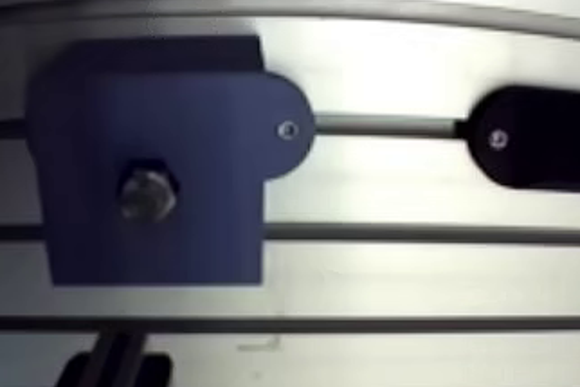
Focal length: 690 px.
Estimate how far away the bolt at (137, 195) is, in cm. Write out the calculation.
Real size ≈ 1.8 cm
Edge pixels: (117, 195), (175, 195)
Apparent size = 175 - 117 = 58 px
Distance from the camera = focal length × real size / apparent size = 690 × 1.8 / 58 = 21.4 cm
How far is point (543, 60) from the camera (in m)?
0.26
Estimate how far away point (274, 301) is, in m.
0.33
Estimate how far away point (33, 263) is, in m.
0.31
